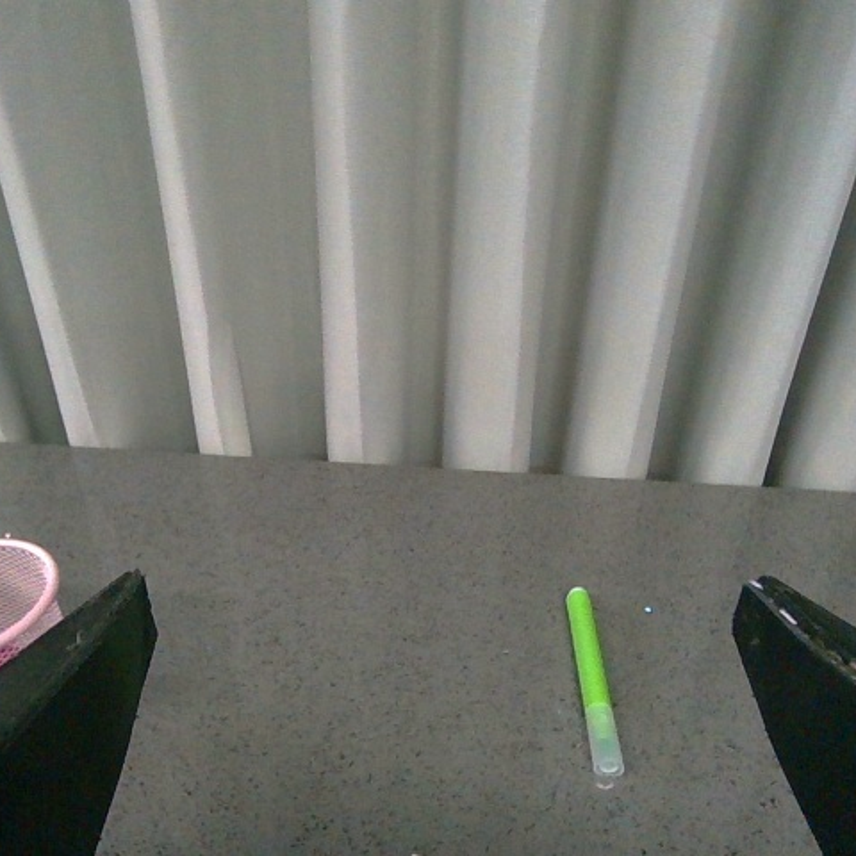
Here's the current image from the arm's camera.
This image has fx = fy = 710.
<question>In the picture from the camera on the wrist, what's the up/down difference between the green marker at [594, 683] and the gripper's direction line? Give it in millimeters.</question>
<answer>down 257</answer>
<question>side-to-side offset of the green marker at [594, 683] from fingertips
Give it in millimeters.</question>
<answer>right 118</answer>
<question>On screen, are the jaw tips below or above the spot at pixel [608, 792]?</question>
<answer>above</answer>
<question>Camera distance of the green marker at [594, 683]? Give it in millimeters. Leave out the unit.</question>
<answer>407</answer>
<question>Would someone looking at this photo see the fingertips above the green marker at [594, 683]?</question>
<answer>yes</answer>
